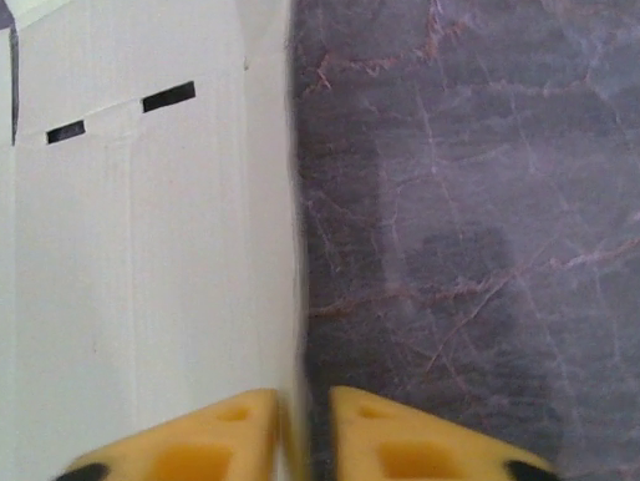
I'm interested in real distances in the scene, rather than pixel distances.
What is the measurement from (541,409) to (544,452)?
0.033ft

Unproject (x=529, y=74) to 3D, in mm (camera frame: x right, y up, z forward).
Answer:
(54, 43, 125)

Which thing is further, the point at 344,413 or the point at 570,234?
the point at 570,234

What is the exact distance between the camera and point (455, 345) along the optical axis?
12.6 cm

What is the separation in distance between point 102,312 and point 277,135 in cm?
7.6

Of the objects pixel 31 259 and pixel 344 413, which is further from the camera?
pixel 31 259

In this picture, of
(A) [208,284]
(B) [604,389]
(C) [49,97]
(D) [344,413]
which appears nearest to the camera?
(D) [344,413]

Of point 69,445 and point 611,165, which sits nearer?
point 611,165

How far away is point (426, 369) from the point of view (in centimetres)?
12.7

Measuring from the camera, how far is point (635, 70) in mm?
119

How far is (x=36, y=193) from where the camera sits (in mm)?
159

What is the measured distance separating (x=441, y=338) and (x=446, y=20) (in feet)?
0.279

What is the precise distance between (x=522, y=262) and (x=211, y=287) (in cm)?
8.4

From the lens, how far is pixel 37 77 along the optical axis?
16.3 cm

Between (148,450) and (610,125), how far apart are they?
0.402 feet

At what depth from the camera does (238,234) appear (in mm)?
139

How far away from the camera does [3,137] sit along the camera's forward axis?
165 millimetres

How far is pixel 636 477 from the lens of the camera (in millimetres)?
114

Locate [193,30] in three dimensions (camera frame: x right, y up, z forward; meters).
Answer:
(-0.039, 0.065, 0.148)

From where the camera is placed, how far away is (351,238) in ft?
0.440

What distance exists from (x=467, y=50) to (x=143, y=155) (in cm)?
9.9

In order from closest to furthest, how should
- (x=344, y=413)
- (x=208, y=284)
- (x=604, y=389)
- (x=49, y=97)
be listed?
1. (x=344, y=413)
2. (x=604, y=389)
3. (x=208, y=284)
4. (x=49, y=97)

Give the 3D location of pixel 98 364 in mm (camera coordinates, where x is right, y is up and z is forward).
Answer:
(-67, -38, 146)
